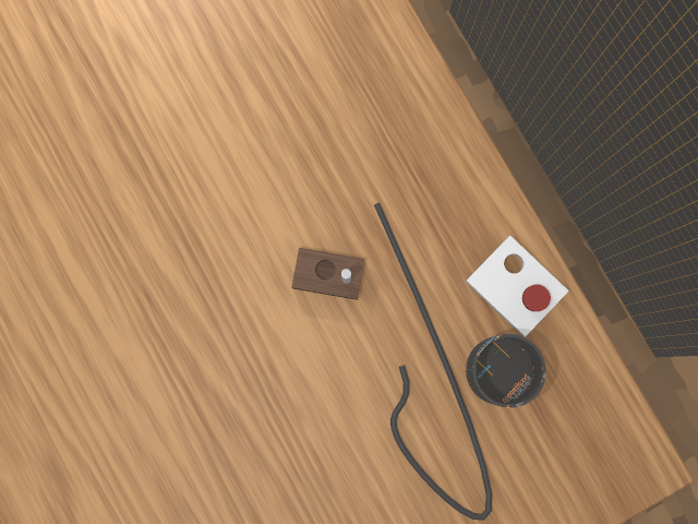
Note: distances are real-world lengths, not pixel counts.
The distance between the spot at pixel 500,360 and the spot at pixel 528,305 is 6.3 cm.
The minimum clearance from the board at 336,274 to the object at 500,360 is 12.6 cm.
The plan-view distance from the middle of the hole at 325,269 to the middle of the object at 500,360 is 20.4 cm.
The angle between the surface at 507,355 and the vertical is 90°.
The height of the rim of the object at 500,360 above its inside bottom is 4.9 cm.
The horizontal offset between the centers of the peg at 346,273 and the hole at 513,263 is 17.1 cm.
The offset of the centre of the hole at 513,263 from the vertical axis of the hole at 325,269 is 19.2 cm.
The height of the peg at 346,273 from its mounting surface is 5.1 cm.
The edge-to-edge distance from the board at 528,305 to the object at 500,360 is 0.7 cm.
